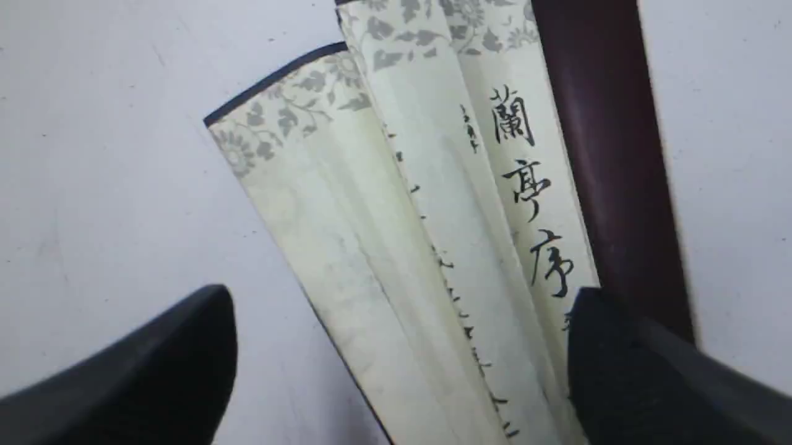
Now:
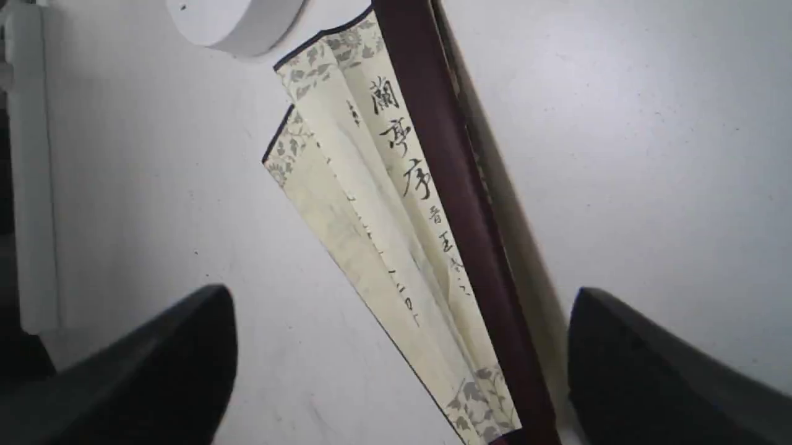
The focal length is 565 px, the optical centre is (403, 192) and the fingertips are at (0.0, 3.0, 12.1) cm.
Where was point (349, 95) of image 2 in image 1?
[465, 98]
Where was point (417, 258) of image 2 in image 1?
[551, 392]
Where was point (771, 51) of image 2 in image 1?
out of view
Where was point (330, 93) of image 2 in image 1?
[436, 82]
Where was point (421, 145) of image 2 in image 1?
[585, 223]
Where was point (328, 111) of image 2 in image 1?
[430, 111]
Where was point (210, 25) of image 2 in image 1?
out of view
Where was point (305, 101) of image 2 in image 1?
[387, 77]
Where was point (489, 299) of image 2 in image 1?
out of view
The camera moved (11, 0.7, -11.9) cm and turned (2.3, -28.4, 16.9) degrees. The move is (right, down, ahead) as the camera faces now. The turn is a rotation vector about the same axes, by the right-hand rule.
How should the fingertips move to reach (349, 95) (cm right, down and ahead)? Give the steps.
Same point in image 1: (465, 98)
Lens distortion: small
Without the rotation = (465, 98) rotated by (-2.3, 28.4, -16.9) degrees = (751, 43)
Disparity in x = 751 - 349 = 402 px
Pixels from centre = 751 - 403 = 348 px
Depth = (focal length · move right - pixels from centre · move ahead) / disparity = (565 · 11 - 348 · (-11.9)) / 402 = (6215 - (-4141.2)) / 402 = 10356.2 / 402 = 25.8 cm
Right of the camera = (x - centre x) · depth / focal length = (349 - 403) · 25.8 / 565 = -2.5 cm
Down from the camera = (y - centre y) · depth / focal length = (95 - 192) · 25.8 / 565 = -4.4 cm
From the fingertips = (right, down, depth) - fingertips = (-2.5, -4.4, 25.8) - (0.0, 3.0, 12.1) = (-2.5, -7.4, 13.7) cm
If I closed now, would that point be between the fingertips? no
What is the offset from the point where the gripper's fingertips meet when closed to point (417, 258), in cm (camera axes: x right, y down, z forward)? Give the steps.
Same point in image 1: (551, 392)
Lens distortion: small
Without the rotation = (551, 392) rotated by (-2.3, 28.4, -16.9) degrees = (1022, 373)
Disparity in x = 1022 - 417 = 605 px
Pixels from centre = 1022 - 403 = 619 px
Depth = (focal length · move right - pixels from centre · move ahead) / disparity = (565 · 11 - 619 · (-11.9)) / 605 = (6215 - (-7366.1)) / 605 = 13581.1 / 605 = 22.4 cm
Right of the camera = (x - centre x) · depth / focal length = (417 - 403) · 22.4 / 565 = 0.6 cm
Down from the camera = (y - centre y) · depth / focal length = (258 - 192) · 22.4 / 565 = 2.6 cm
From the fingertips = (right, down, depth) - fingertips = (0.6, 2.6, 22.4) - (0.0, 3.0, 12.1) = (0.6, -0.4, 10.3) cm
If I closed now, would that point be between the fingertips? no
